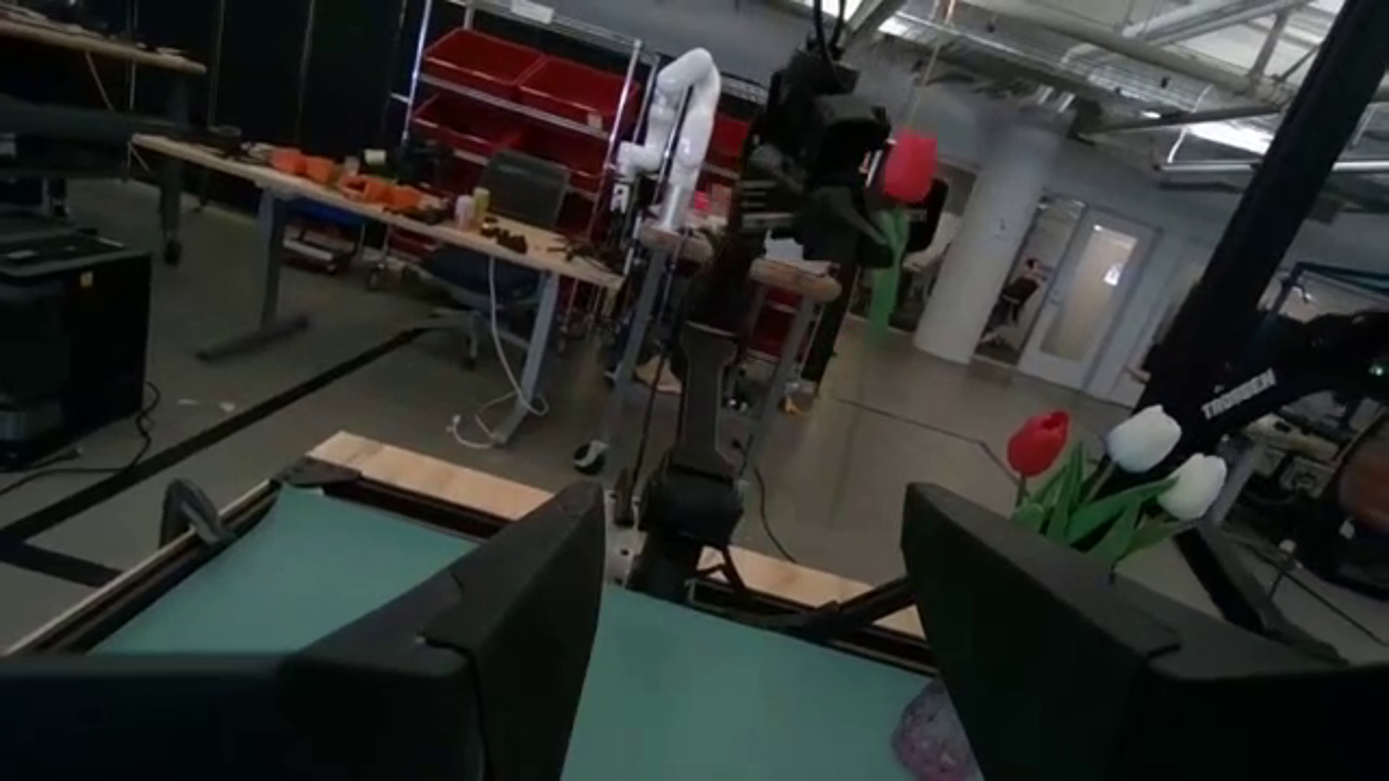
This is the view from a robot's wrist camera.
Is the white tulip at (1140, 441) under 20 millimeters across?
A. Yes
B. No
Answer: B.
From the red tulip at (1038, 441) to the leaf at (1101, 510): what is the 3D move in camera-relative left/right, up/down and forward/back?
A. right 63 millimeters, down 52 millimeters and forward 36 millimeters
B. left 63 millimeters, up 52 millimeters and forward 36 millimeters
C. left 63 millimeters, down 52 millimeters and forward 36 millimeters
D. right 63 millimeters, up 52 millimeters and forward 36 millimeters
Answer: A.
Centring the white tulip at (1140, 441) horizontally in the frame: does it need to travel right or left?
A. left
B. right
Answer: A.
